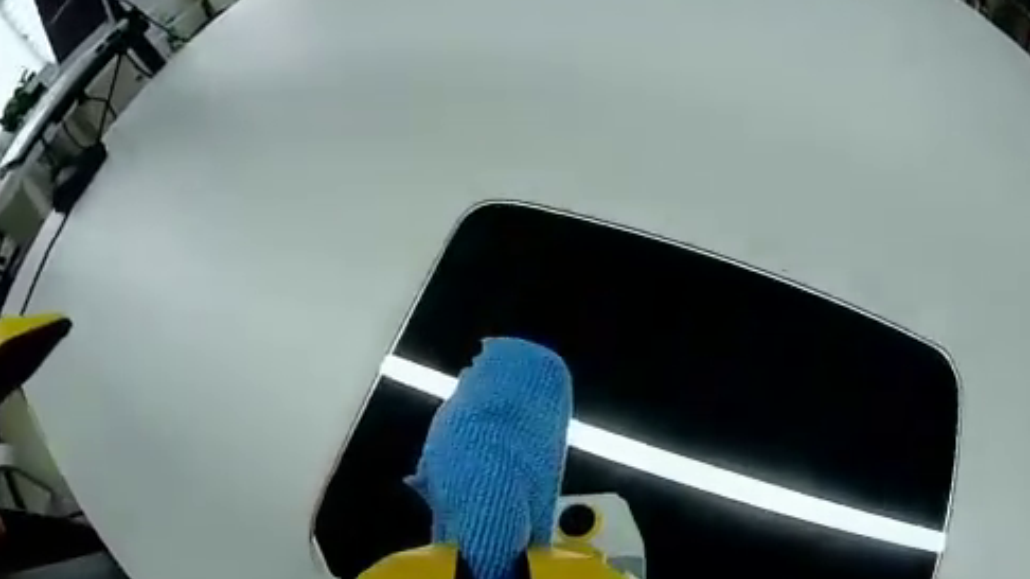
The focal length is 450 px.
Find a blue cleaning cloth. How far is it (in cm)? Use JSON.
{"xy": [492, 461], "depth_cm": 10.3}
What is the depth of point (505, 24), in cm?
25.0
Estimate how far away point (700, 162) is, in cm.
17.2
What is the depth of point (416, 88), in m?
0.23
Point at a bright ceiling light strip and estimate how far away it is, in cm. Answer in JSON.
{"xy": [592, 440], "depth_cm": 13.6}
